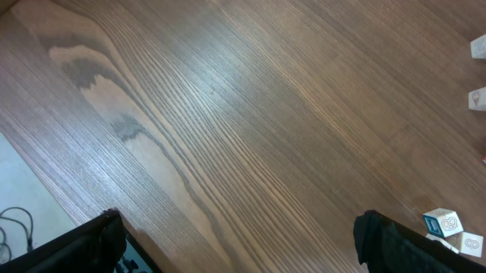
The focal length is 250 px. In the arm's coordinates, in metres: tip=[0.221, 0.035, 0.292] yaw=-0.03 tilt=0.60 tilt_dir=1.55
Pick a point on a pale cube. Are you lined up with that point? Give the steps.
Pale cube: pixel (443, 223)
Where the gripper would land, going straight down: (243, 184)
Error right in the image ≈ 0.293 m
Error up in the image ≈ -0.050 m
Image right, in the arm's axes = (cos(yaw), sin(yaw)) = (cos(-0.03), sin(-0.03)) = (1.000, -0.030)
Image up, in the arm's axes = (-sin(yaw), cos(yaw)) = (0.030, 1.000)
Move = error right × image right + error up × image up = 0.293 × (1.000, -0.030) + (-0.050) × (0.030, 1.000) = (0.291, -0.059) m
New position = tip + move = (0.221, 0.035) + (0.291, -0.059) = (0.512, -0.024) m
Length of the move = √(0.291² + (-0.059)²) = 0.297 m
Lined up (within 0.02 m)? 0.297 ≥ 0.02, so no
